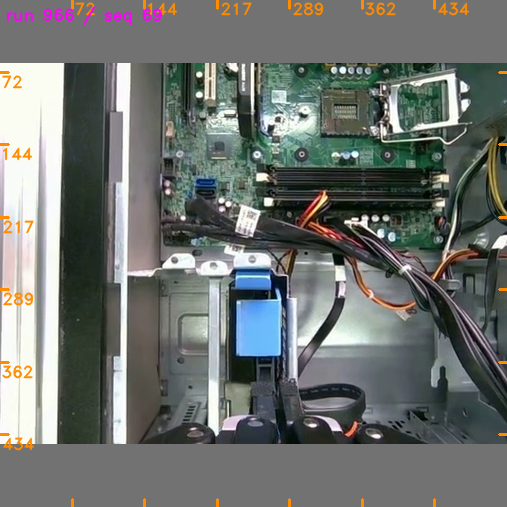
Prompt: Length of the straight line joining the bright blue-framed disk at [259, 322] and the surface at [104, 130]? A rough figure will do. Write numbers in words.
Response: four inches

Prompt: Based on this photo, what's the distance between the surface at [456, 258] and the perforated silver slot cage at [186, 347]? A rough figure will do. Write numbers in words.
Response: nine inches

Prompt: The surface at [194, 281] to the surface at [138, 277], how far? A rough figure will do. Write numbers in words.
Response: six inches

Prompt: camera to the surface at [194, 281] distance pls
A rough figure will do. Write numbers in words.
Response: thirteen inches

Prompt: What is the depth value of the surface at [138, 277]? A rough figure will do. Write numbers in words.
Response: seven inches

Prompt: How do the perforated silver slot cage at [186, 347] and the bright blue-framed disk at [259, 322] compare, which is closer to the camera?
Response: the bright blue-framed disk

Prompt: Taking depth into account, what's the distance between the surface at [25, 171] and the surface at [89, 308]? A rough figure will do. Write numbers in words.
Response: ten inches

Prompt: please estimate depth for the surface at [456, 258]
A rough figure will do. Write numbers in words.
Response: eleven inches

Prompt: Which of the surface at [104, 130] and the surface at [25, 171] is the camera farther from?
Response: the surface at [25, 171]

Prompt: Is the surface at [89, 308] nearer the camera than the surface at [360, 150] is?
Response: yep

